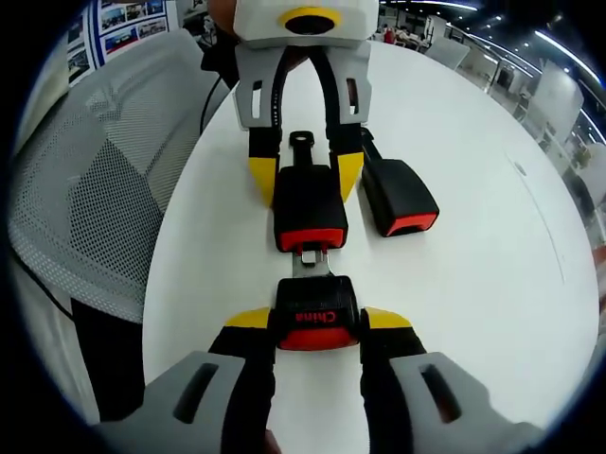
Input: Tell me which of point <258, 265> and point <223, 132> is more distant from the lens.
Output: point <223, 132>
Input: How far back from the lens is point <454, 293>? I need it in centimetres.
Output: 13.1cm
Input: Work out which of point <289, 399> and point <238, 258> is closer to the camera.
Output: point <289, 399>
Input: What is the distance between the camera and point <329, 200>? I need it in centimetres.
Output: 14.0cm
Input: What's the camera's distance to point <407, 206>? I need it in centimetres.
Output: 13.7cm
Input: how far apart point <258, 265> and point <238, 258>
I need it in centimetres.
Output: 1.7cm
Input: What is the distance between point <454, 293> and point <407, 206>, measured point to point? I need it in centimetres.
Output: 8.7cm
